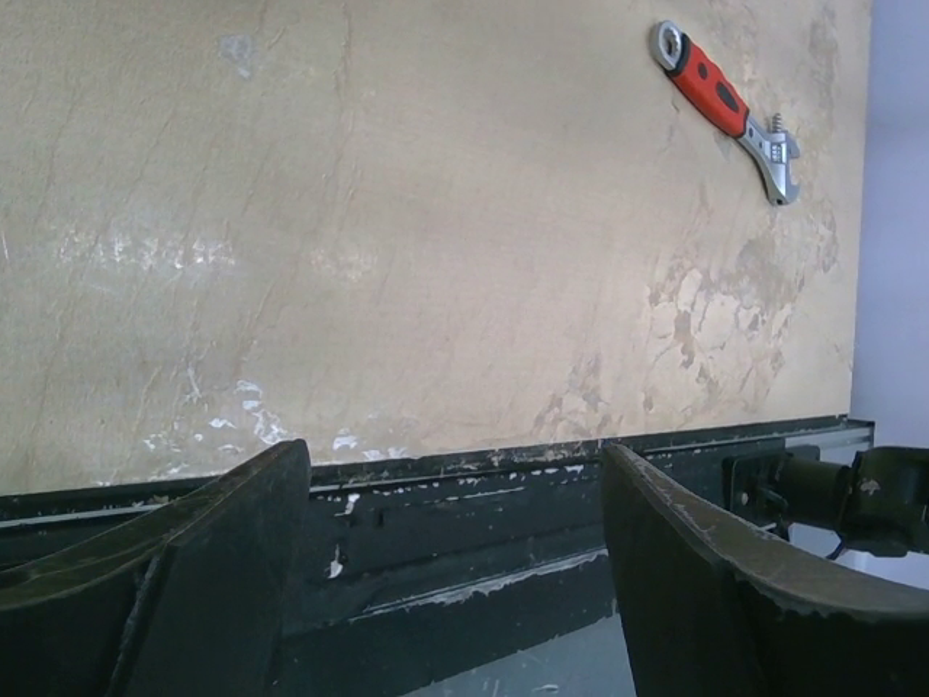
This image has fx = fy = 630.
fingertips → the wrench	438 mm
